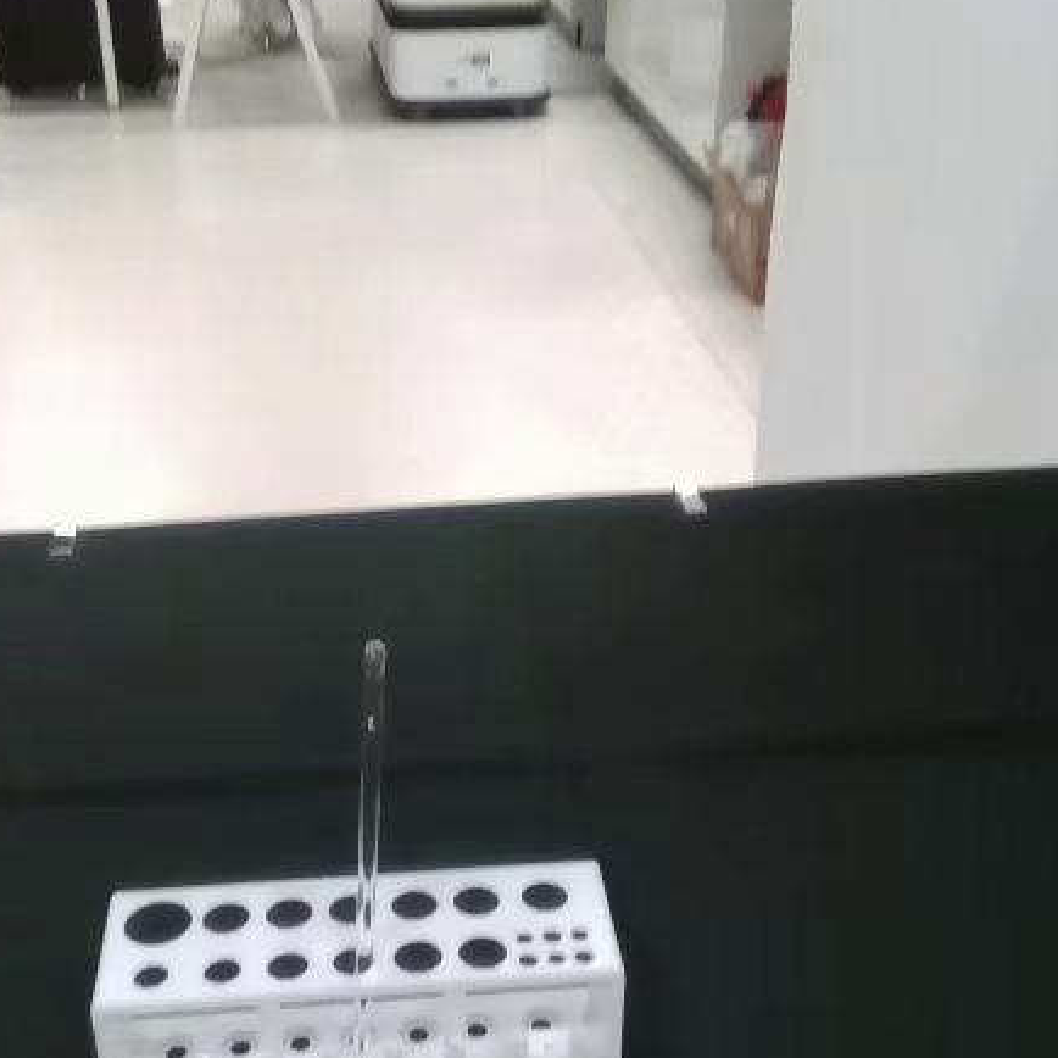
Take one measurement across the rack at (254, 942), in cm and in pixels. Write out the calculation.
Real size ≈ 22.7 cm
Edge pixels: (93, 1014), (622, 1006)
Apparent size = √((622 − 93)² + (1014 − 1006)²) = 529 px
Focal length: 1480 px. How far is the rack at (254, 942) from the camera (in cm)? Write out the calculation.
Distance = focal length × real size / apparent size = 1480 × 22.7 / 529 = 63.5 cm
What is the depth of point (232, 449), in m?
2.81
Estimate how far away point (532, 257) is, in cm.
372.1
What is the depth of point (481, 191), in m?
4.20
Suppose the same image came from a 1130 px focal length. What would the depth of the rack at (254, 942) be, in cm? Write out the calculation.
Distance = focal length × real size / apparent size = 1130 × 22.7 / 529 = 48.5 cm
